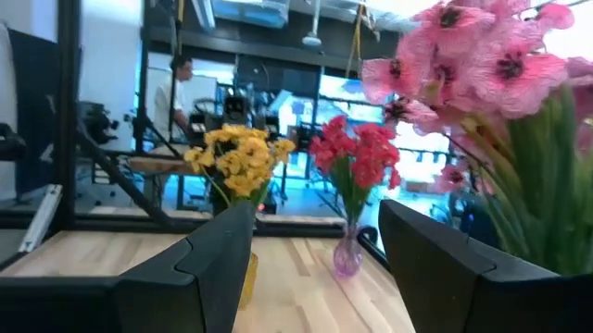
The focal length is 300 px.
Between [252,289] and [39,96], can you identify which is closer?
[252,289]

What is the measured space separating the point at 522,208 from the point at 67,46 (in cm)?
81.5

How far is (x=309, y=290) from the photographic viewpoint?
0.555 metres

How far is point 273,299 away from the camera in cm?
51.6

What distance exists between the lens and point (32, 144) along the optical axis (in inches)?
123.82

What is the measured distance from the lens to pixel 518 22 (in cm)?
14.4

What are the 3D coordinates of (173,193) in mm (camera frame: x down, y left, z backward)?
(270, 1087, -2691)

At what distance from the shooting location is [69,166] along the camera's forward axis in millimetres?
664

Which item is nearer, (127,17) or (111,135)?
(111,135)

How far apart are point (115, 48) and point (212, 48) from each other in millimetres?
1463

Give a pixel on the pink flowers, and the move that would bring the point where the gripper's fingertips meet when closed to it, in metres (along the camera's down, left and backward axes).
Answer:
[491, 65], offset (-0.065, -0.081, -0.030)

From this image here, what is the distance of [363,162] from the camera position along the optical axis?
53.1 centimetres

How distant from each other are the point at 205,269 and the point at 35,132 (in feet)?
13.634

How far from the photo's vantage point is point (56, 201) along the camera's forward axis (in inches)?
25.62

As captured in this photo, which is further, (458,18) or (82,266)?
(82,266)

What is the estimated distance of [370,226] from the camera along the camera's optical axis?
2.792 ft

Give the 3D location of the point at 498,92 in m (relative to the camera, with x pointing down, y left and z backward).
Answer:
(-0.033, -0.093, -0.136)

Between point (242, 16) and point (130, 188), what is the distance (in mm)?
4517
